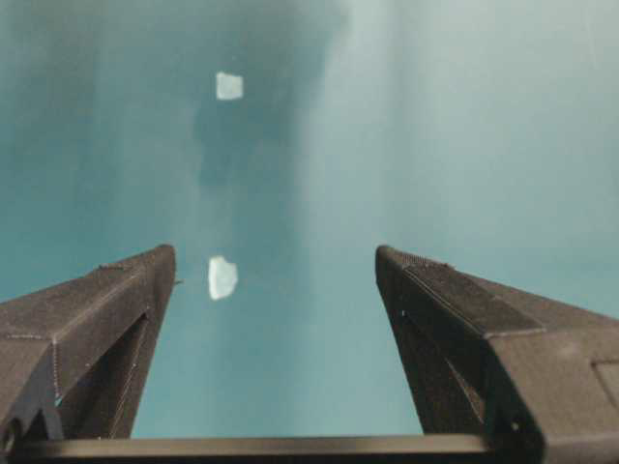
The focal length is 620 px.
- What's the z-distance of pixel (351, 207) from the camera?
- 0.279 m.
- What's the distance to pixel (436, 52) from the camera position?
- 0.305 m.
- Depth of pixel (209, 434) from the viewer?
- 0.248 m.
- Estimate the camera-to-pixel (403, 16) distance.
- 0.308 m.
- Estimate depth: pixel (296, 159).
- 0.282 m.
